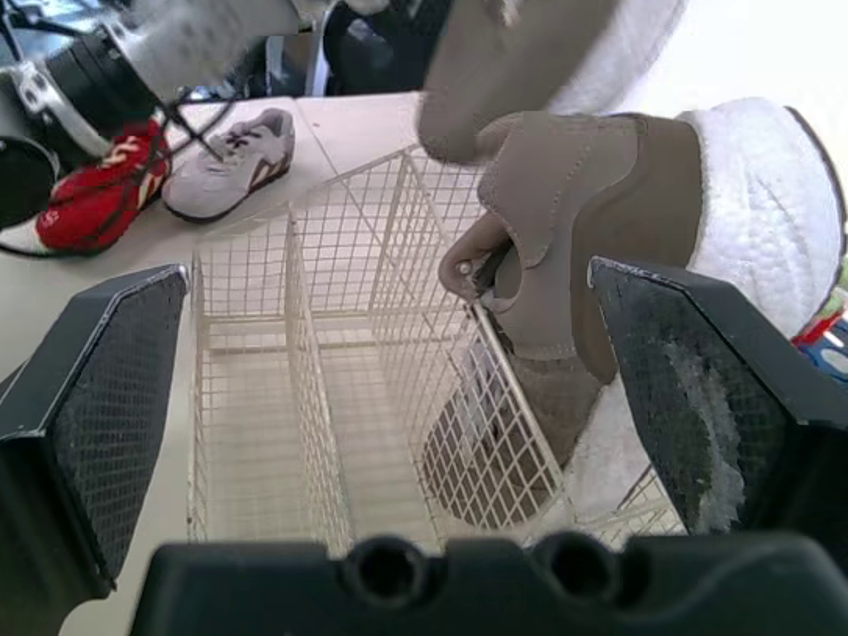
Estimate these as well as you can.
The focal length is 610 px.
The red shoe at pixel <89, 222> would vanish from the frame earliest under a pan in which direction, right or left?
(A) left
(B) right
Answer: B
For someone behind the camera facing the same way, is the small white shoe at pixel <208, 186> on their left-hand side?
(A) no
(B) yes
Answer: B
